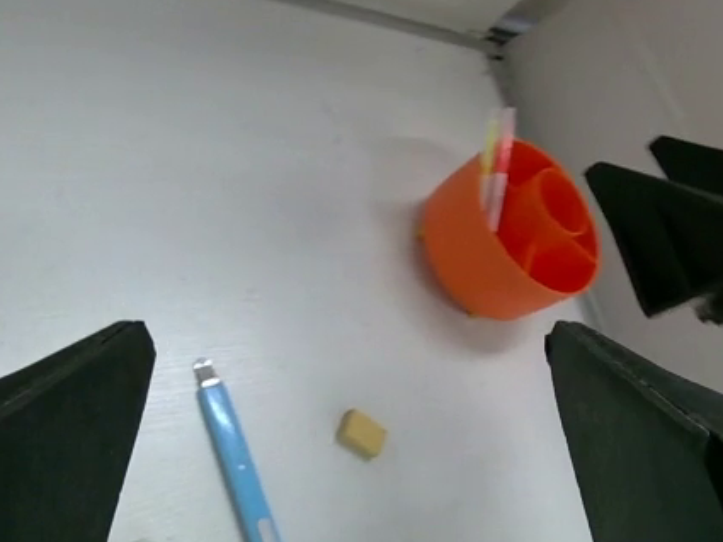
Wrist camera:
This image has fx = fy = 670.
[request] Is the spot at (414, 0) located more distant from the camera compared to the spot at (473, 238)? (yes/no)
[reply] Yes
[request] Looking at this photo, what's the depth of the spot at (402, 191)? Reply in plain English.
[reply] Roughly 62.1 cm from the viewpoint.
[request] Who's farther from the camera here, the spot at (436, 182) or the spot at (240, 462)? Reply in plain English.
[reply] The spot at (436, 182) lies farther out.
